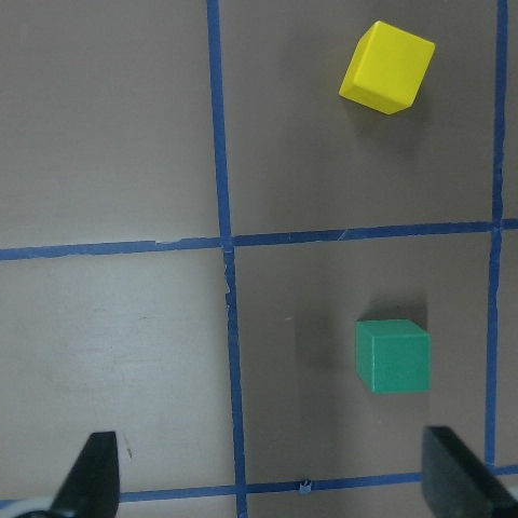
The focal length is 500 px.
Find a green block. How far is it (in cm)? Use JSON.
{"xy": [393, 348], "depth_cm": 41.0}
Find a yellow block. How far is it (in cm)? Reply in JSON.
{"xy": [391, 58], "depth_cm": 37.9}
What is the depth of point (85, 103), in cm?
42.4
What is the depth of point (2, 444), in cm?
46.8
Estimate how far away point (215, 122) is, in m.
0.429
